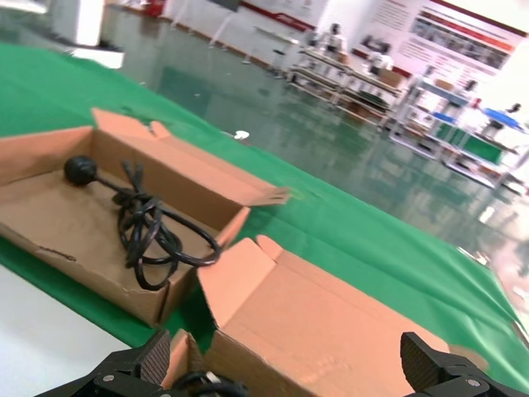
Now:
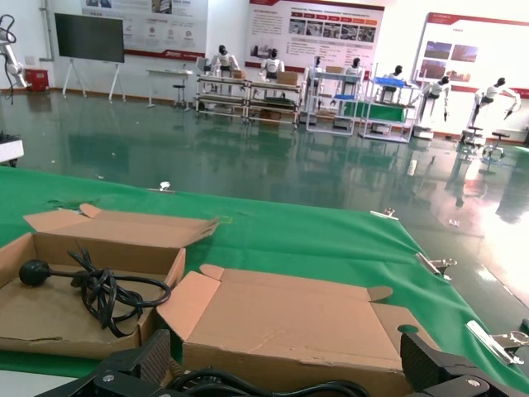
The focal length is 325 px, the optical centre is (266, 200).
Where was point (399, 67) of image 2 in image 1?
[517, 105]
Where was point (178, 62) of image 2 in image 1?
[287, 28]
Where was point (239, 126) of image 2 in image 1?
[322, 111]
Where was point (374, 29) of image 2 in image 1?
[505, 55]
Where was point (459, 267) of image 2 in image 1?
hidden
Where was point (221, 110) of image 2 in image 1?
[311, 88]
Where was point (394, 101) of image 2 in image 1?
[496, 139]
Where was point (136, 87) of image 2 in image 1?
[239, 40]
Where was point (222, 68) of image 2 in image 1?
[328, 47]
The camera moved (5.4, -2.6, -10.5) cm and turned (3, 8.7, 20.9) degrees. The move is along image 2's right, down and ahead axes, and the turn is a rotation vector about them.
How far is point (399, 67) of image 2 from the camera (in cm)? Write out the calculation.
In image 1: (517, 105)
Lens distortion: small
Without the rotation = (517, 105) rotated by (-3, -8.7, -20.9) degrees = (403, 64)
Shift in x = 403 - 399 = 4 px, too small to triangulate
Estimated depth ~ 623.7 cm
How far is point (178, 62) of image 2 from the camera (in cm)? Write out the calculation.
In image 1: (287, 28)
Lens distortion: small
Without the rotation = (287, 28) rotated by (-3, -8.7, -20.9) degrees = (179, 59)
Shift in y = 59 - 62 = -3 px, too small to triangulate
Estimated depth ~ 650.8 cm
